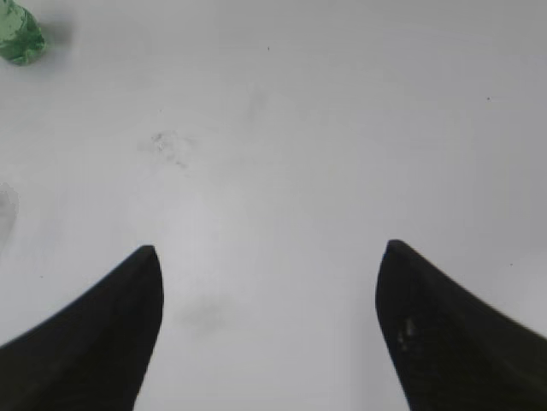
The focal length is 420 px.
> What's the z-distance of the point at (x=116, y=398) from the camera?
8.7cm
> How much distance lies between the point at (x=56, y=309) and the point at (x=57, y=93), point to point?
23.8cm
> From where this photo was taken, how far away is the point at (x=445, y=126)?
44.6cm
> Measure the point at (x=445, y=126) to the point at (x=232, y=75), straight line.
23.9cm
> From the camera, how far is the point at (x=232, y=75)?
47.4cm
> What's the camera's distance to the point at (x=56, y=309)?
42.3cm
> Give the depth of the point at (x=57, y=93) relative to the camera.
48.2cm
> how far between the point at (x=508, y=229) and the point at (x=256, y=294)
25.7cm
